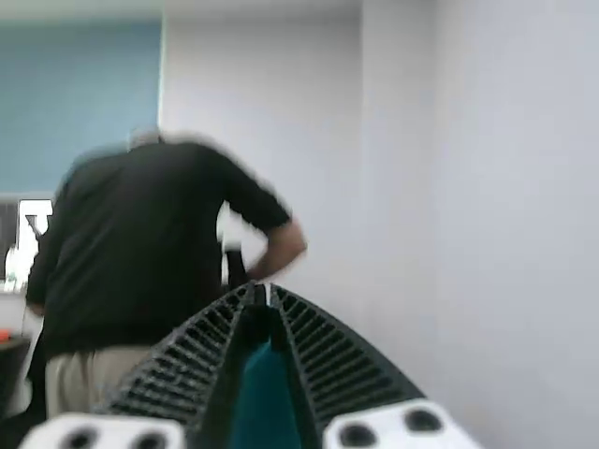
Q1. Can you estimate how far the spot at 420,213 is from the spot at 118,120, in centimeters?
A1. 121.2 centimeters.

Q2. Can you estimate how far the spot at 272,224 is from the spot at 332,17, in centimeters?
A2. 98.6 centimeters.

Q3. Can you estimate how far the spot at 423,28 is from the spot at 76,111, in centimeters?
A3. 135.7 centimeters.

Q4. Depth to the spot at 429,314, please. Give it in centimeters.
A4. 118.5 centimeters.

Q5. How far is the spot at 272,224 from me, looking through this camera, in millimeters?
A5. 800 millimeters.

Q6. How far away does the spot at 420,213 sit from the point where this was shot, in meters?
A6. 1.212 meters.

